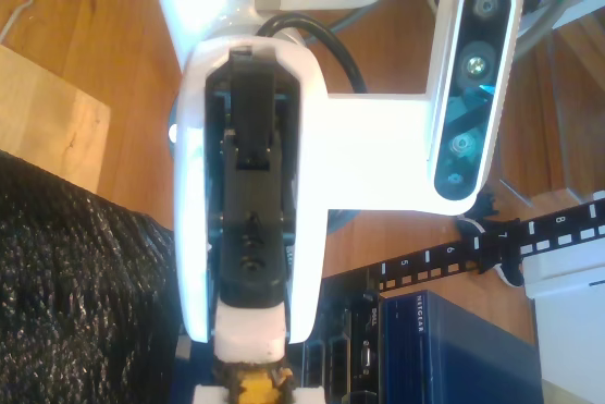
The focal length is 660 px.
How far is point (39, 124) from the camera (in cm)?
67.2
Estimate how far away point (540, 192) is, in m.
3.17
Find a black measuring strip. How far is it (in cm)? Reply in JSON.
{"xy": [575, 225], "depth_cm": 48.0}
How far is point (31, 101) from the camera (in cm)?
66.8
